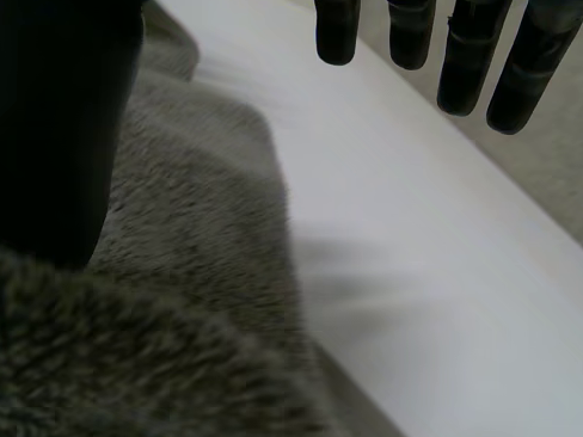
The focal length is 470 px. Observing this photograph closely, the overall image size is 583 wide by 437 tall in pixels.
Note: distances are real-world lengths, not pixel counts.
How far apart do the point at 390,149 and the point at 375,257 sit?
18.9cm

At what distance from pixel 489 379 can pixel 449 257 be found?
10.4 cm

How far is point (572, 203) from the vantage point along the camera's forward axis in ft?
1.749

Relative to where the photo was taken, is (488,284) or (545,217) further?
(545,217)

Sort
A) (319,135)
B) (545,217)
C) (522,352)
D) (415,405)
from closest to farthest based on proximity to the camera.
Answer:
(415,405)
(522,352)
(319,135)
(545,217)

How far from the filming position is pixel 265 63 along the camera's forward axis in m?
0.454

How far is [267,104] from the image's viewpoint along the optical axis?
0.378 m

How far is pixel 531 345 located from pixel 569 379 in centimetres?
2.9

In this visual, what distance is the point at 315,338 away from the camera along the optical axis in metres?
0.199

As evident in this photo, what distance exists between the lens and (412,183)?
1.307ft

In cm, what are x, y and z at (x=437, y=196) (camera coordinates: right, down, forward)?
(12.8, -1.9, 40.6)

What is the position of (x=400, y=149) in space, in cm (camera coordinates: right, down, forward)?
(10.6, -6.7, 45.4)

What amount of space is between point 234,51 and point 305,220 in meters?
0.237

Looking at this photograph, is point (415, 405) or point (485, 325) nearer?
point (415, 405)

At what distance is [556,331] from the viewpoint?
0.318 m

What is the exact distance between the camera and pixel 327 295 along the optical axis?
0.738 ft

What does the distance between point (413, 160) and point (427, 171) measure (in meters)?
0.016

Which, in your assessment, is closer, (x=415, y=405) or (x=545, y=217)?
(x=415, y=405)

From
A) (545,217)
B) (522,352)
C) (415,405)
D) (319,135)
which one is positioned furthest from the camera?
(545,217)

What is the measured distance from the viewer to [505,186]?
1.814 feet

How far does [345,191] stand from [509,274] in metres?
0.149

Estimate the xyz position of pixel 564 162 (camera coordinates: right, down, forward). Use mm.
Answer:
(325, -66, 543)

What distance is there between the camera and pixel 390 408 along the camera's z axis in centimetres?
18.7
